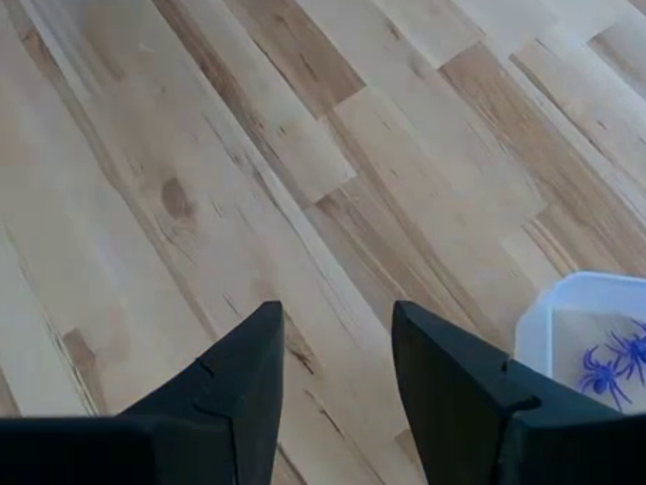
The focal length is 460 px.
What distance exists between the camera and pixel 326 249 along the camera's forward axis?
0.30 metres

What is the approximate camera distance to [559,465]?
50 mm

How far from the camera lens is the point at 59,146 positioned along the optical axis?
0.33 m

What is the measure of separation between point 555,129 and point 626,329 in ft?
0.43

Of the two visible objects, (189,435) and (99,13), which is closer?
(189,435)

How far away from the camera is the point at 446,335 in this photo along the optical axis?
8.5 cm

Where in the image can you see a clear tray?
[635,339]

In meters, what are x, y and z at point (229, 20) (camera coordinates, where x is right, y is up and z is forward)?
(-0.071, 0.167, 0.344)

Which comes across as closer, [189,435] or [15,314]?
[189,435]

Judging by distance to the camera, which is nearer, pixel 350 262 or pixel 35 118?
pixel 350 262

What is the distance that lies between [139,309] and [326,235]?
0.431 feet

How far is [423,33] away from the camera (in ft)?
1.08

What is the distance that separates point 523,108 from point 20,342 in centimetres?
36.8

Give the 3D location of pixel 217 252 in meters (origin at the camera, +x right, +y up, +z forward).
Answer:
(-0.069, -0.007, 0.302)

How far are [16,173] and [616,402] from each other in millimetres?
417

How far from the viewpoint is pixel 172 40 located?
1.126 feet

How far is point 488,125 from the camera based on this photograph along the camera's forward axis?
0.31m

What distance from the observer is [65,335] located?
295mm
